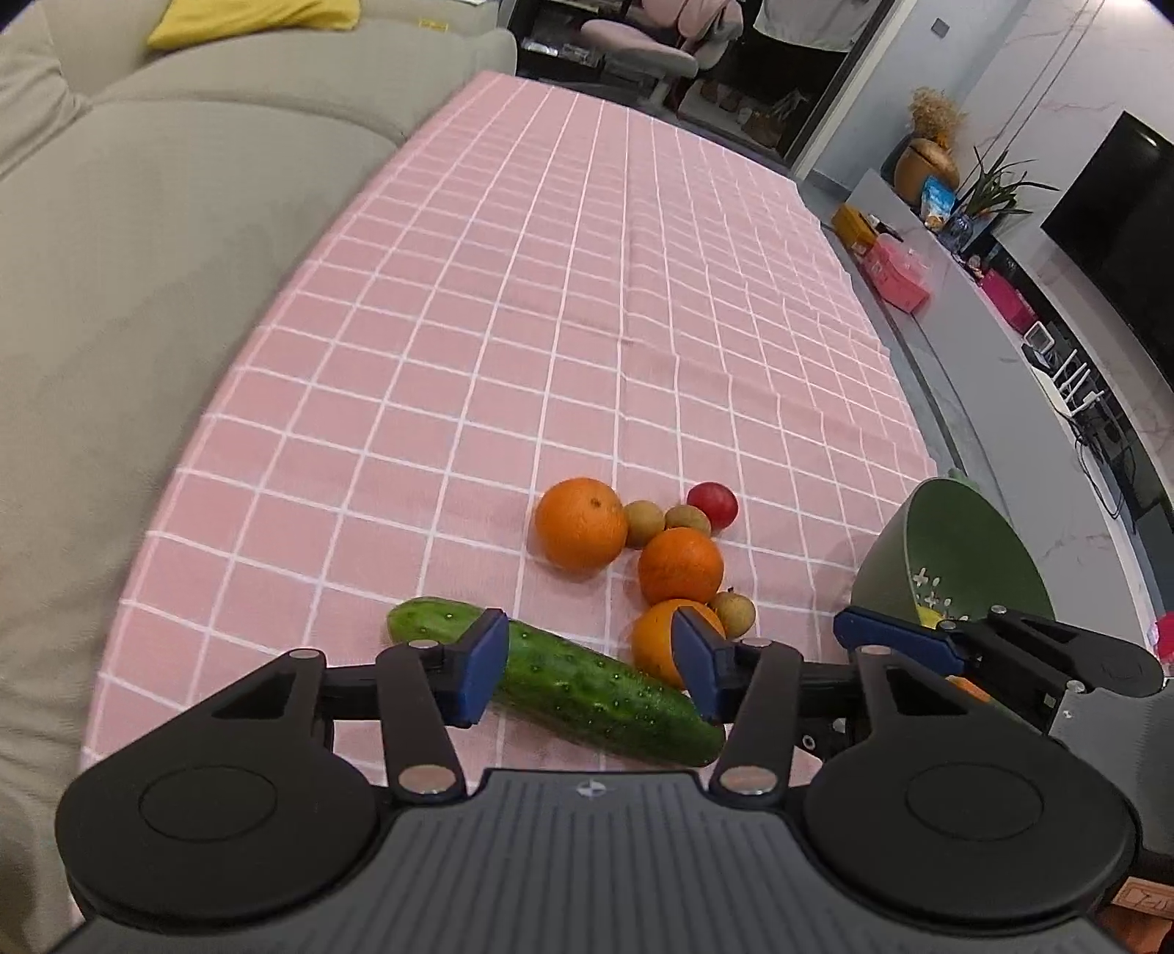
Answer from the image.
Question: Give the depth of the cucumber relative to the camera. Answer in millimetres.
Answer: 202mm

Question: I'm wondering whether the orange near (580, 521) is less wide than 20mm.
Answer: No

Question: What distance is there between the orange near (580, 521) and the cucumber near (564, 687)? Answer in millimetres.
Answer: 79mm

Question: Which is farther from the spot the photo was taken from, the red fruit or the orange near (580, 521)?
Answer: The red fruit

